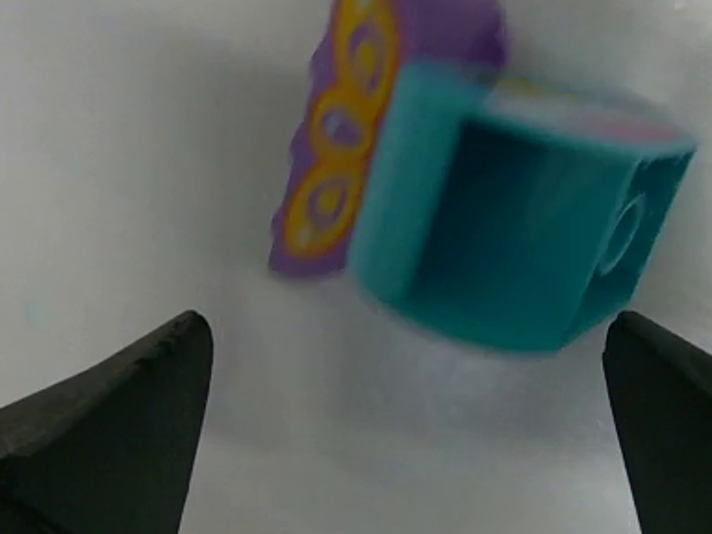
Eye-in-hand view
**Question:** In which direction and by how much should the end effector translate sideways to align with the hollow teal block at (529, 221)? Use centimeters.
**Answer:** Right: 1.8 cm.

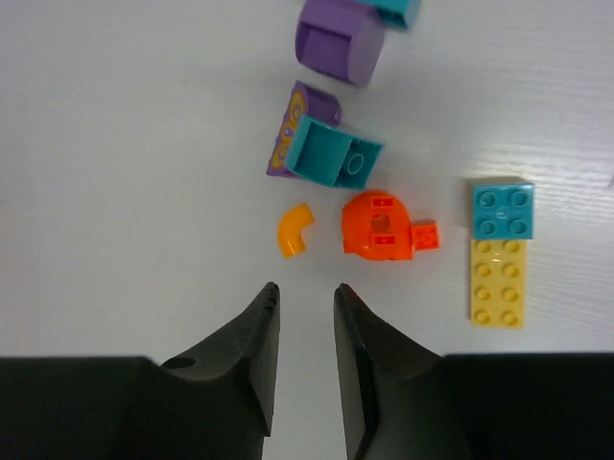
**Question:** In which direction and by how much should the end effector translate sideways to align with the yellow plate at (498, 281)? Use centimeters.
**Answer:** Right: 12.0 cm.

